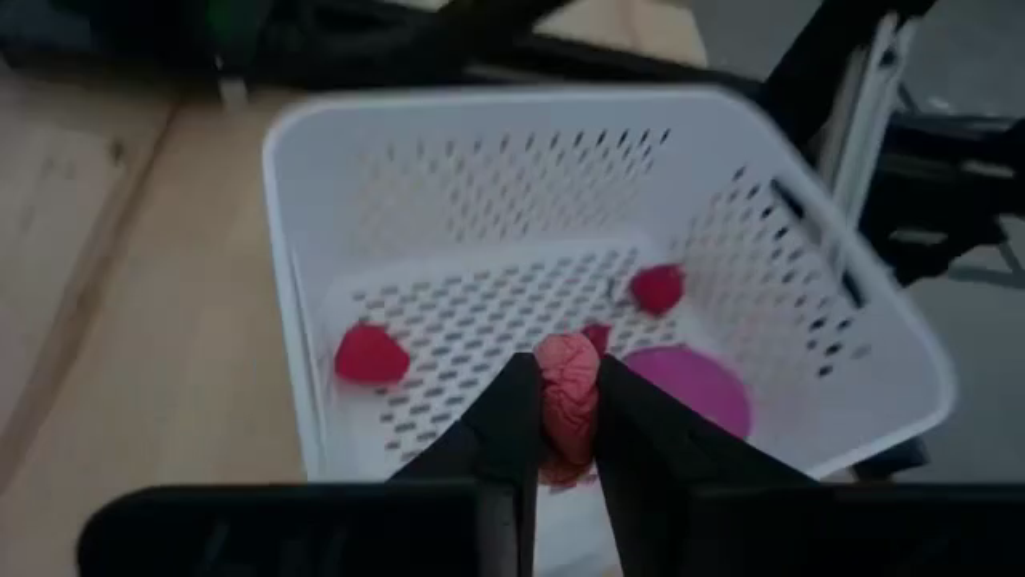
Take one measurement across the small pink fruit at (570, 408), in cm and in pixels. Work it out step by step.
True size ≈ 2.8 cm
Endpoints: (566, 334), (575, 483)
Size in the image = √((575 - 566)² + (483 - 334)²) = 149 px
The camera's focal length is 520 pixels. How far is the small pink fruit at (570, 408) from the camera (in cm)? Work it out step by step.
Distance = focal length × true size / size in the image = 520 × 2.8 / 149 = 9.8 cm
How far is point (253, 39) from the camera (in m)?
0.263
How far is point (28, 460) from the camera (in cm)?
16.6
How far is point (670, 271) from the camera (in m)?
0.254
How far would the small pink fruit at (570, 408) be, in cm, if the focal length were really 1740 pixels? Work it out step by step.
Distance = focal length × true size / size in the image = 1740 × 2.8 / 149 = 32.7 cm
